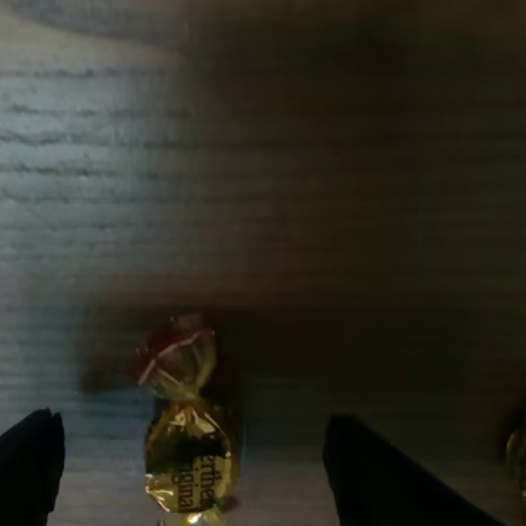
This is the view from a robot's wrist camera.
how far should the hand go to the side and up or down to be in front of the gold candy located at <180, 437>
4 mm to the left / 4 mm down
